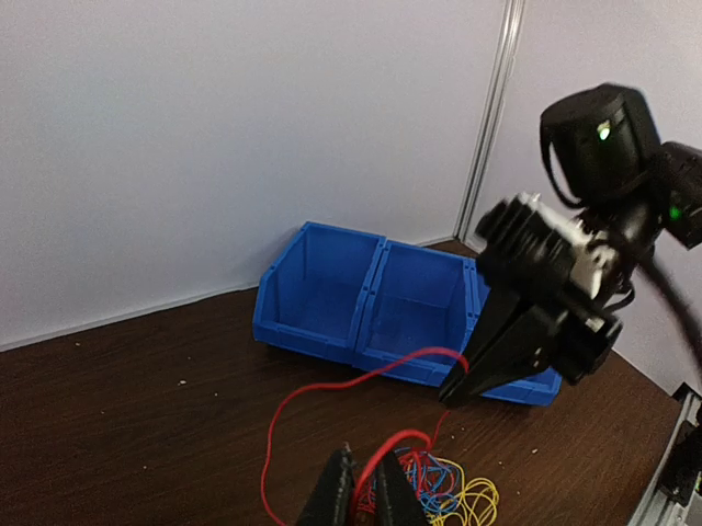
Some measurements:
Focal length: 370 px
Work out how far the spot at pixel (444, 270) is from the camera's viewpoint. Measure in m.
0.658 m
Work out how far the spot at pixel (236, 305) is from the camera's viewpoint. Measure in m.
0.630 m
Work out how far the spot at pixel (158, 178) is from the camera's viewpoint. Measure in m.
0.505 m
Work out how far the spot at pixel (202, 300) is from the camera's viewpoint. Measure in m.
0.623 m
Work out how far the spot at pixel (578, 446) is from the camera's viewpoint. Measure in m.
0.445 m
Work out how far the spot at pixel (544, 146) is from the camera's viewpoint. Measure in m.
0.208 m
